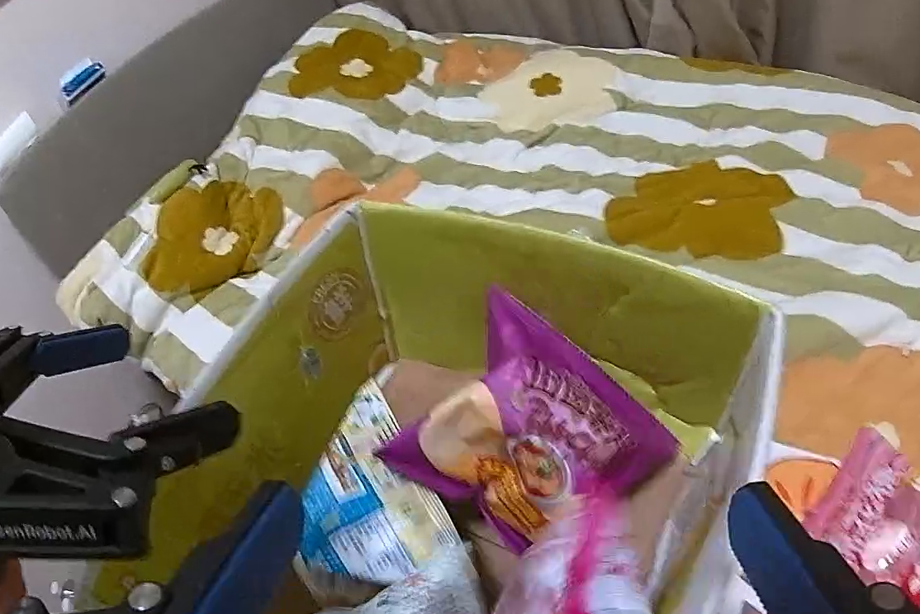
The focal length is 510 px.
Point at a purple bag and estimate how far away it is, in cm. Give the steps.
Location: (544, 434)
Opposite edges: (483, 513), (591, 358)
Apparent size = √((591 − 483)² + (513 − 358)²) = 189 px
Actual size ≈ 9.0 cm
Distance = focal length × actual size / apparent size = 510 × 9.0 / 189 = 24.3 cm
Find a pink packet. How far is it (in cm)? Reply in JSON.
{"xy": [898, 527], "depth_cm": 19.3}
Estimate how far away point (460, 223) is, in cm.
29.1
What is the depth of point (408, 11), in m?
1.351
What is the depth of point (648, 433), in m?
0.234
